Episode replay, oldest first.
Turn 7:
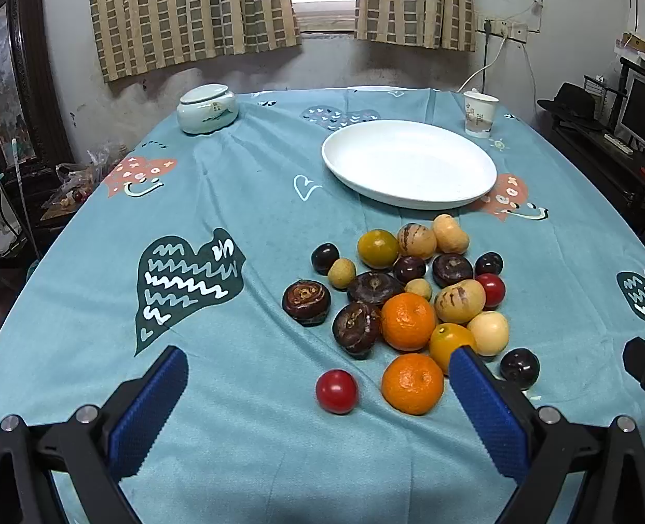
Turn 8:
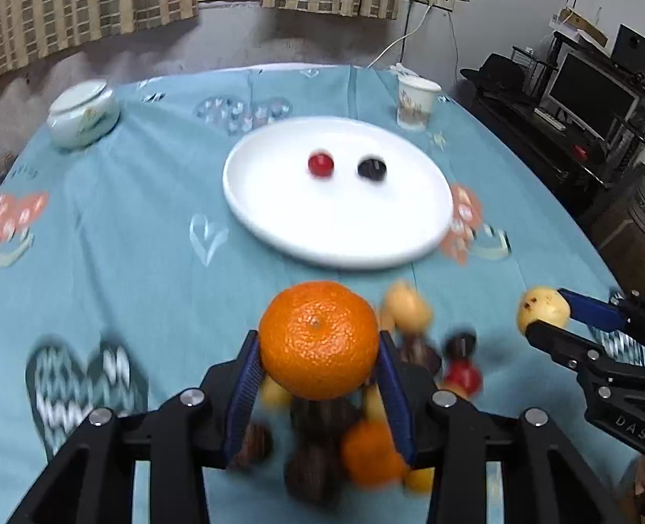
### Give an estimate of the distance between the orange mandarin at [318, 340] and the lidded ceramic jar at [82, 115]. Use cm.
~50.8 cm

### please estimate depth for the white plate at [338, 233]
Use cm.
~31.8 cm

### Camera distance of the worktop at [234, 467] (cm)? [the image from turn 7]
~17.8 cm

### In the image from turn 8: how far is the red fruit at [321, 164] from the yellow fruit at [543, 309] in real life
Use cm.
~27.8 cm

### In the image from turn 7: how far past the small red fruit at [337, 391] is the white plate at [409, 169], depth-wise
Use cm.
~24.0 cm

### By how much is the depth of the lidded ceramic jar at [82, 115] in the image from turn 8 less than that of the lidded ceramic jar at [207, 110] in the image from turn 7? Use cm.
21.5 cm

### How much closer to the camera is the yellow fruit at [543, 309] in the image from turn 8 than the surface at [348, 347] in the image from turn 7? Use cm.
8.1 cm

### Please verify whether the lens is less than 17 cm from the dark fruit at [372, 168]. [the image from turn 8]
no

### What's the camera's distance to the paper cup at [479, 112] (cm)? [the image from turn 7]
~50.9 cm

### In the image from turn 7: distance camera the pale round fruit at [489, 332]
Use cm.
~22.1 cm

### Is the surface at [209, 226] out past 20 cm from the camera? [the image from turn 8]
yes

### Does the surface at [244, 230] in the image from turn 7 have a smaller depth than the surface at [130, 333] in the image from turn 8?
no

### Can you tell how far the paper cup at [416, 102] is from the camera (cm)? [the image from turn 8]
~44.9 cm

